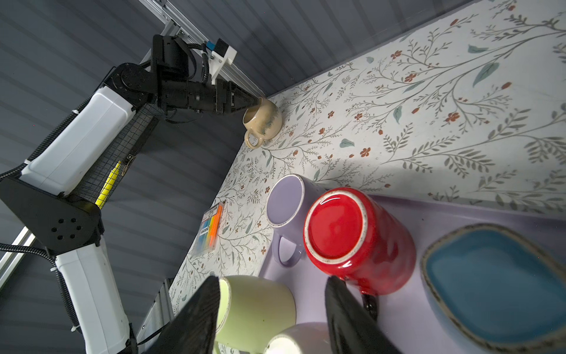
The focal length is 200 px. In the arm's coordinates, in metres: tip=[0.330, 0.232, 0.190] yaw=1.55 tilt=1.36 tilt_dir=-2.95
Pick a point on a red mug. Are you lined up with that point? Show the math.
Red mug: pixel (358, 242)
Where the gripper would land, going straight down: (404, 336)
Error right in the picture ≈ 0.015 m (as if seen from straight overhead; perspective puts the point's pixel left of the landing spot)
Error up in the picture ≈ 0.048 m
Picture right, in the arm's axes = (cos(yaw), sin(yaw)) = (cos(1.55), sin(1.55)) = (0.021, 1.000)
Picture up, in the arm's axes = (-sin(yaw), cos(yaw)) = (-1.000, 0.021)
Move = error right · picture right + error up · picture up = 0.015 · (0.021, 1.000) + 0.048 · (-1.000, 0.021) = (-0.048, 0.016) m
Target = tip + move = (0.330, 0.232) + (-0.048, 0.016) = (0.282, 0.248) m
Distance to move = √((-0.048)² + 0.016²) = 0.051 m
Lined up (within 0.02 m)? 0.051 ≥ 0.02, so no
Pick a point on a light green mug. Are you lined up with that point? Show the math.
Light green mug: pixel (256, 310)
Where the gripper would land, going straight down: (404, 336)
Error right in the picture ≈ -0.137 m
Error up in the picture ≈ 0.032 m
Picture right, in the arm's axes = (cos(yaw), sin(yaw)) = (cos(1.55), sin(1.55)) = (0.021, 1.000)
Picture up, in the arm's axes = (-sin(yaw), cos(yaw)) = (-1.000, 0.021)
Move = error right · picture right + error up · picture up = -0.137 · (0.021, 1.000) + 0.032 · (-1.000, 0.021) = (-0.035, -0.136) m
Target = tip + move = (0.330, 0.232) + (-0.035, -0.136) = (0.295, 0.096) m
Distance to move = √((-0.035)² + (-0.136)²) = 0.140 m
Lined up (within 0.02 m)? 0.140 ≥ 0.02, so no
